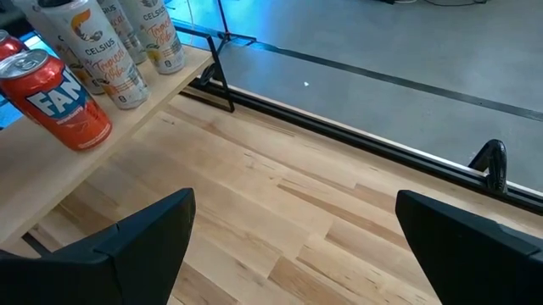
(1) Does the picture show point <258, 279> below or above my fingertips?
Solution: Below
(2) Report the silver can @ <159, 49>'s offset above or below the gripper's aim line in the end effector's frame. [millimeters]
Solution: up by 57
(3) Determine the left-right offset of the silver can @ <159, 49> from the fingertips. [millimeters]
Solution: left by 196
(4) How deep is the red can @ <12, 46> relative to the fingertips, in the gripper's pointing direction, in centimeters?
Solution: 27.3
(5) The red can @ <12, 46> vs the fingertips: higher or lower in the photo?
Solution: Higher
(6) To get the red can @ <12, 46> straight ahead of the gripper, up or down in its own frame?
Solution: up
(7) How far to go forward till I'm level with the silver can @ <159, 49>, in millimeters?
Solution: 359
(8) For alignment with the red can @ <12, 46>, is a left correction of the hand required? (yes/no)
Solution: Yes
